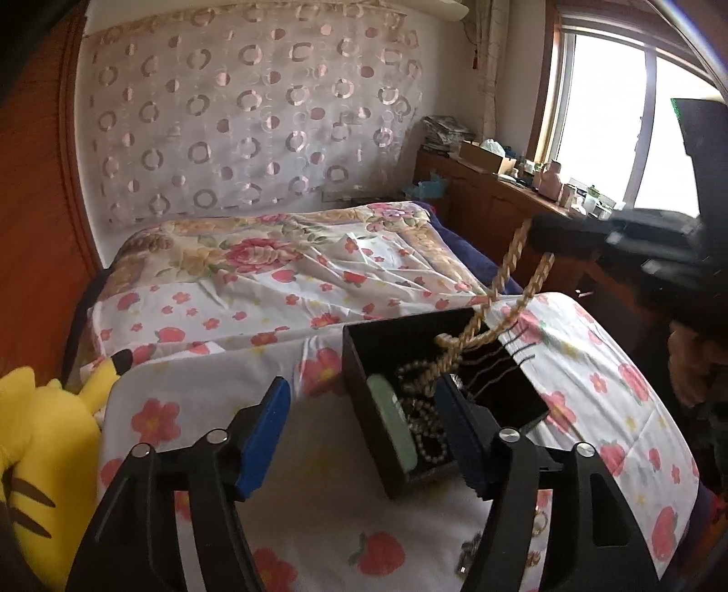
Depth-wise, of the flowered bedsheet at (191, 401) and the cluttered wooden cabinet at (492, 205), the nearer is the flowered bedsheet.
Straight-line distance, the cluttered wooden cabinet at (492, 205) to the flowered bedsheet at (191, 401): 173.0 cm.
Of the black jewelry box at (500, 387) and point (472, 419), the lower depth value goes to point (472, 419).
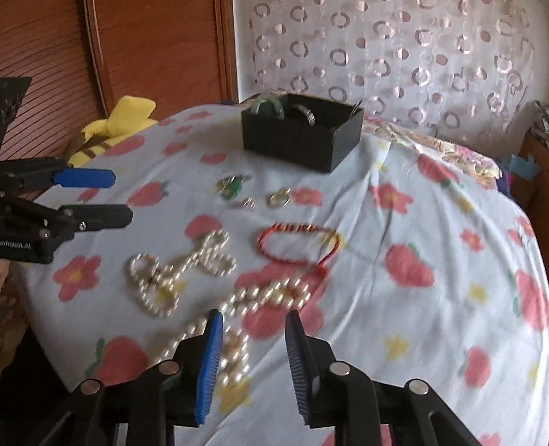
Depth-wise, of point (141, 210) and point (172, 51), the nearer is point (141, 210).
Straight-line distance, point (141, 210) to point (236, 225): 10.9 cm.
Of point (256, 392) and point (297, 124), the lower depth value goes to point (256, 392).
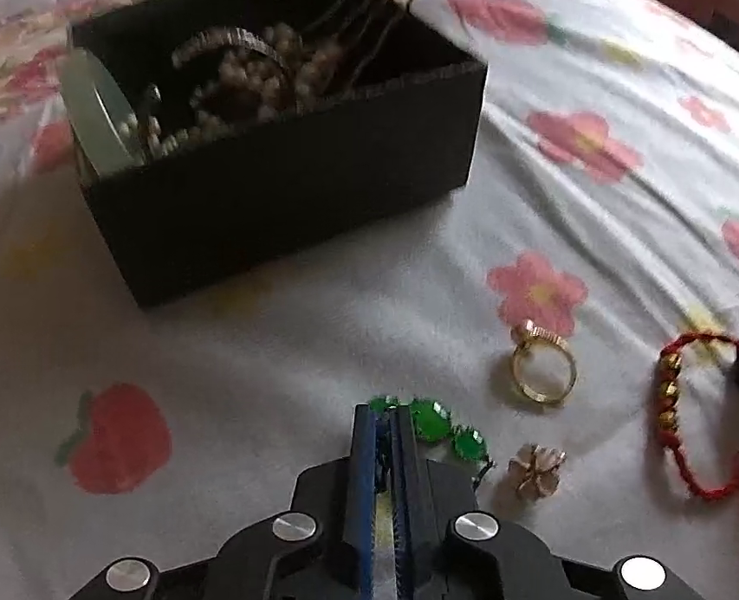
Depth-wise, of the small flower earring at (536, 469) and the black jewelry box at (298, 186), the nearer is the small flower earring.
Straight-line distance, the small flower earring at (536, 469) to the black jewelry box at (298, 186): 10.5 cm.
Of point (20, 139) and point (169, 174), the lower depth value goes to point (169, 174).
